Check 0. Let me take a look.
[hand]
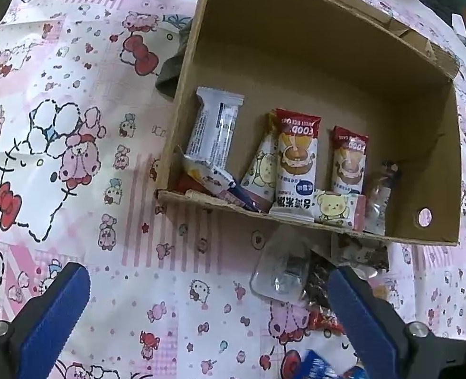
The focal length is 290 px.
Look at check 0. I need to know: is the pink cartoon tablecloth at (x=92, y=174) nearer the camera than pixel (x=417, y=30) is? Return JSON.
{"answer": true}
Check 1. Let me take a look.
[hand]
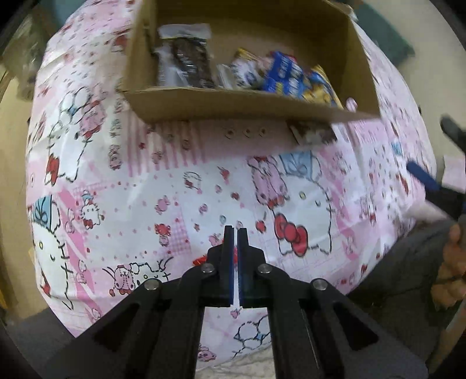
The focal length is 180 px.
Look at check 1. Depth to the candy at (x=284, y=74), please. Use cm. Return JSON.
{"answer_cm": 16.6}
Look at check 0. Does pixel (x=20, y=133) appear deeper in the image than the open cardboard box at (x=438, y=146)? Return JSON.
{"answer": false}
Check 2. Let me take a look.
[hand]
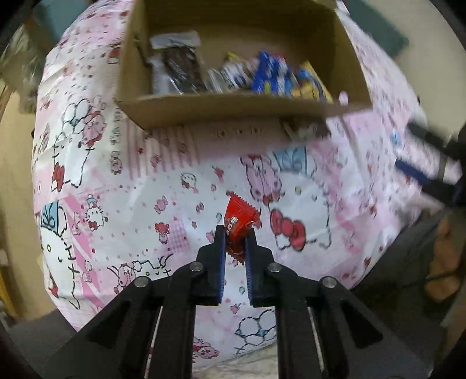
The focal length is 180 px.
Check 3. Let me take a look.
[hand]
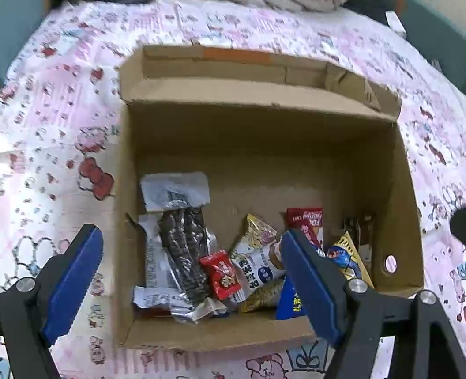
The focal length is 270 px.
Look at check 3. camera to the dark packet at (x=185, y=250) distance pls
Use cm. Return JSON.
{"answer_cm": 24.8}
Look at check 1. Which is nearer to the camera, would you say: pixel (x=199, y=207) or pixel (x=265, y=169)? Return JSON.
{"answer": "pixel (x=199, y=207)"}
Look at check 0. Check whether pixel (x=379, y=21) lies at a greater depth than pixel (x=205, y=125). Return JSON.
{"answer": true}
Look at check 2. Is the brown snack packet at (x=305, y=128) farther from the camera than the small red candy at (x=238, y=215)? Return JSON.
{"answer": true}
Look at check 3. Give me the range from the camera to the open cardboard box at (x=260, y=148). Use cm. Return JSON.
{"answer_cm": 29.8}
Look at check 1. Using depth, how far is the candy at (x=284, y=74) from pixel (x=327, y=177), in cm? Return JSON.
{"answer_cm": 14.7}
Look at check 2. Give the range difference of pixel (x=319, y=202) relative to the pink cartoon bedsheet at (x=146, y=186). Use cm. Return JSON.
{"answer_cm": 4.3}
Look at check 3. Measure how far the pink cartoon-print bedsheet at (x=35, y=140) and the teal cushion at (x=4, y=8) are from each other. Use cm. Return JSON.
{"answer_cm": 28.7}
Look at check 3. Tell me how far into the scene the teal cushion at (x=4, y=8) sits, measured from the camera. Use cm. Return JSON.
{"answer_cm": 27.1}
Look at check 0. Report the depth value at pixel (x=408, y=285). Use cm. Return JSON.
{"answer_cm": 29.3}
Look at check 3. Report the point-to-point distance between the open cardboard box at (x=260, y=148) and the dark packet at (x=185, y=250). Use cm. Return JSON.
{"answer_cm": 13.6}
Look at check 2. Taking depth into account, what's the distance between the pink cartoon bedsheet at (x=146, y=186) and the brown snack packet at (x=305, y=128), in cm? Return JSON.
{"answer_cm": 21.4}
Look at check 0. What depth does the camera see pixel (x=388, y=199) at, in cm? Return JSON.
{"answer_cm": 31.2}
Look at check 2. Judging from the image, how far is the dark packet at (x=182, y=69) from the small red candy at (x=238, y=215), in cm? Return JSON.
{"answer_cm": 17.8}
